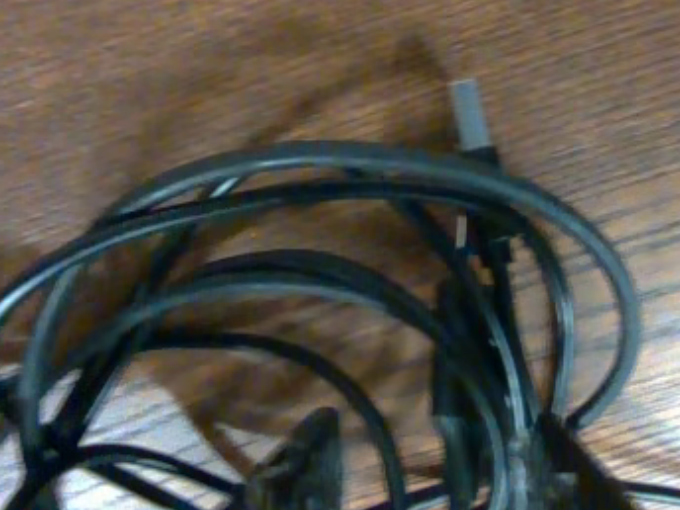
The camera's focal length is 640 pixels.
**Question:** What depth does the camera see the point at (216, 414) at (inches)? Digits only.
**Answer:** 5.6

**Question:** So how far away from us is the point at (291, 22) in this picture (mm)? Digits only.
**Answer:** 117

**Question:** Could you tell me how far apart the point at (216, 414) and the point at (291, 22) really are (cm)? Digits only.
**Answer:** 8.2

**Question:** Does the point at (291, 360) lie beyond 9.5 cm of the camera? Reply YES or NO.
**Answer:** YES

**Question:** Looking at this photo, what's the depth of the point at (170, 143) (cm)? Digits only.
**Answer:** 12.6

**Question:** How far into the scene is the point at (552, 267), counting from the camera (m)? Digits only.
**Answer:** 0.124

